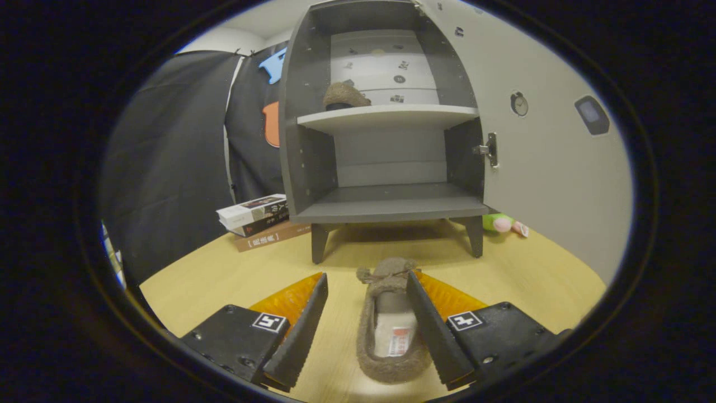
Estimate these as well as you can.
The real-world distance between the bench at (224, 279) and point (377, 239) is approximately 0.407 meters.
Relative to the camera, point (267, 172) sits at a depth of 0.811 meters.
From where the picture was taken, the bench at (224, 279) is about 0.280 meters away.
